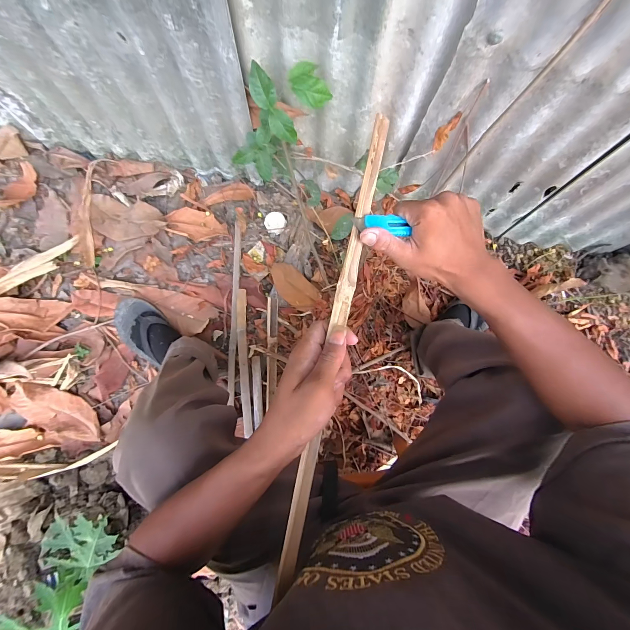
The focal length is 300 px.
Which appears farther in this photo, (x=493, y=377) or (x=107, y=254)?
(x=107, y=254)

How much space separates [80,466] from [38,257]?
520mm

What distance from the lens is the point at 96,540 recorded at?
50.1 cm

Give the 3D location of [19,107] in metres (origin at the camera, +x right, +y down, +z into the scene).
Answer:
(-0.707, -0.496, 0.763)

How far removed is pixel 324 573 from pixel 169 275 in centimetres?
76.7

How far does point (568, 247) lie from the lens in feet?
2.711

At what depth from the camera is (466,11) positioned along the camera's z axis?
444 millimetres

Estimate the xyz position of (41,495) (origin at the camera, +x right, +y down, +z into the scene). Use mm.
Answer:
(-633, 421, 710)

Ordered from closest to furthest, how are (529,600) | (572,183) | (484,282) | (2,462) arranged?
(529,600) < (484,282) < (572,183) < (2,462)

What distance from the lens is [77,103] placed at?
27.03 inches

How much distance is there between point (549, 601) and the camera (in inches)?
8.13

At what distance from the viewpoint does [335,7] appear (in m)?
0.452

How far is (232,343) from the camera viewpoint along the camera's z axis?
2.471 ft

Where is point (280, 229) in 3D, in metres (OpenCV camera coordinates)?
(-0.090, -0.228, 0.819)

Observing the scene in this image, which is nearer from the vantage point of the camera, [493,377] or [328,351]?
[328,351]

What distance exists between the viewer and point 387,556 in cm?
27.3

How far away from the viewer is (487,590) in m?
0.230

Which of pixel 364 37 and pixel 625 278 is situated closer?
pixel 364 37

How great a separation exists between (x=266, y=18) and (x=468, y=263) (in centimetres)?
51.5

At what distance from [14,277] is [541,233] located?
1349 mm

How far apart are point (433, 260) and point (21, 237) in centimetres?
106.4

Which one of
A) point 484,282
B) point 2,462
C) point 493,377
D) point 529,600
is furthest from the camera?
point 2,462

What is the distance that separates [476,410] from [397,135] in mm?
569
